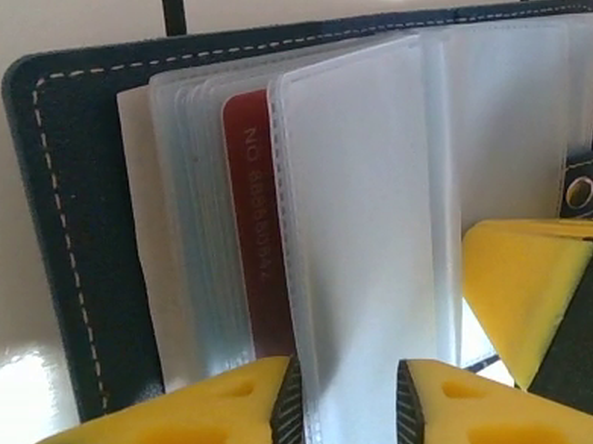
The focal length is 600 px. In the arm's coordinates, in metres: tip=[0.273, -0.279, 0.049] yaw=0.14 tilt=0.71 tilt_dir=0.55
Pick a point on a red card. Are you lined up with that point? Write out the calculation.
Red card: pixel (244, 111)
Going straight down, the gripper lands at: (316, 362)
Gap right in the picture ≈ -0.008 m
Gap up in the picture ≈ 0.043 m
Picture right, in the arm's axes = (cos(yaw), sin(yaw)) = (cos(0.14), sin(0.14)) = (0.990, 0.140)
Picture up, in the arm's axes = (-sin(yaw), cos(yaw)) = (-0.140, 0.990)
Move = gap right × picture right + gap up × picture up = -0.008 × (0.990, 0.140) + 0.043 × (-0.140, 0.990) = (-0.014, 0.041) m
Target = tip + move = (0.273, -0.279) + (-0.014, 0.041) = (0.259, -0.238) m
Length of the move = √((-0.014)² + 0.041²) = 0.043 m
Lined up (within 0.02 m)? 0.043 ≥ 0.02, so no
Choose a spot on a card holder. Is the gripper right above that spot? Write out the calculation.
Card holder: pixel (59, 94)
Going straight down, the gripper lands at: (316, 362)
Gap right in the picture ≈ -0.031 m
Gap up in the picture ≈ 0.046 m
Picture right, in the arm's axes = (cos(yaw), sin(yaw)) = (cos(0.14), sin(0.14)) = (0.990, 0.140)
Picture up, in the arm's axes = (-sin(yaw), cos(yaw)) = (-0.140, 0.990)
Move = gap right × picture right + gap up × picture up = -0.031 × (0.990, 0.140) + 0.046 × (-0.140, 0.990) = (-0.037, 0.041) m
Target = tip + move = (0.273, -0.279) + (-0.037, 0.041) = (0.236, -0.238) m
Length of the move = √((-0.037)² + 0.041²) = 0.055 m
Lined up (within 0.02 m)? 0.055 ≥ 0.02, so no
